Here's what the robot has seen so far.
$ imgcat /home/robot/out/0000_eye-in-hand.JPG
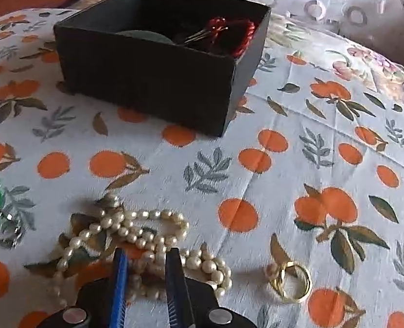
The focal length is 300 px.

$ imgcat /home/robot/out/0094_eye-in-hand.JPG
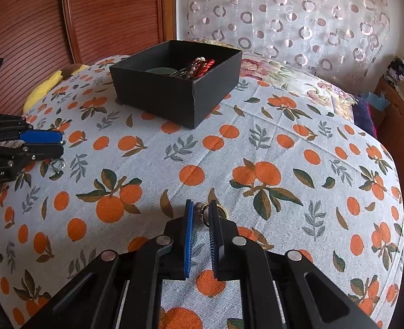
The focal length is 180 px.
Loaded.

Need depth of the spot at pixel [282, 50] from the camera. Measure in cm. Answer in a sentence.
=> It's 149.1 centimetres away.
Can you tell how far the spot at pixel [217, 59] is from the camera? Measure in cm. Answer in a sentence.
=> The depth is 22.5 centimetres.
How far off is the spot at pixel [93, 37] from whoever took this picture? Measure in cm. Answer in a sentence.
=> That's 63.4 centimetres.
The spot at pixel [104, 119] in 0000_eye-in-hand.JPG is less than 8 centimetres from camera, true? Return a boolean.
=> False
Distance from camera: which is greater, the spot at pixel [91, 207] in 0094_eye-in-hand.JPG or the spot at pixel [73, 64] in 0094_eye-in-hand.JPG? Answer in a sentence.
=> It would be the spot at pixel [73, 64] in 0094_eye-in-hand.JPG.
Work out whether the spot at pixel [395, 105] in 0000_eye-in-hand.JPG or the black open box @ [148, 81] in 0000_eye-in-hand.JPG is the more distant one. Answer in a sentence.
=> The spot at pixel [395, 105] in 0000_eye-in-hand.JPG is deeper.
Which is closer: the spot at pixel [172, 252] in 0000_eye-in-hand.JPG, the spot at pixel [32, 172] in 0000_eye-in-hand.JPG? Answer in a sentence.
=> The spot at pixel [172, 252] in 0000_eye-in-hand.JPG is closer.
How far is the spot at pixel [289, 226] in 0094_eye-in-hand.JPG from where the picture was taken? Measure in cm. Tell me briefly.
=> About 12.3 centimetres.
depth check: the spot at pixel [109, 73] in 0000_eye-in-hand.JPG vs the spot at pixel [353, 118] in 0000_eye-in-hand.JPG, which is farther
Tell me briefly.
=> the spot at pixel [353, 118] in 0000_eye-in-hand.JPG
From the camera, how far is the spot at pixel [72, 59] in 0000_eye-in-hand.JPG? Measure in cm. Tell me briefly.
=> Roughly 18.5 centimetres.
